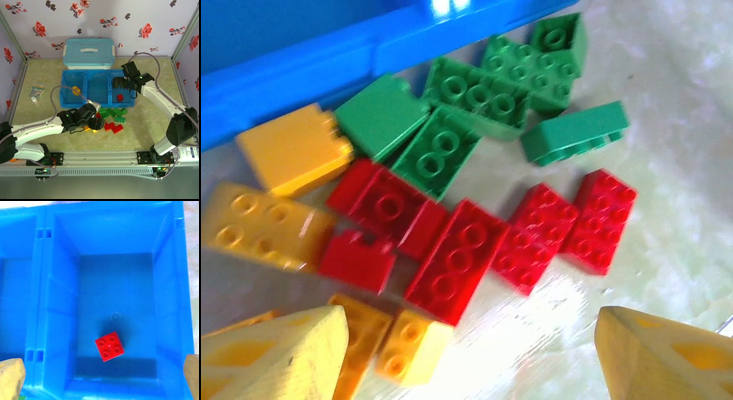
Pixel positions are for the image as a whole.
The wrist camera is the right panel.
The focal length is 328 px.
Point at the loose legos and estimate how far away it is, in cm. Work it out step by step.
Pixel: (450, 257)
Edges: (430, 312), (486, 213)
Apparent size = √((486 − 430)² + (312 − 213)²) = 114 px
Actual size ≈ 6.2 cm
Depth = focal length × actual size / apparent size = 328 × 6.2 / 114 = 17.8 cm
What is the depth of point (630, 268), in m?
0.23
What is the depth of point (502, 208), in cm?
21.4
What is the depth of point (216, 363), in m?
0.07
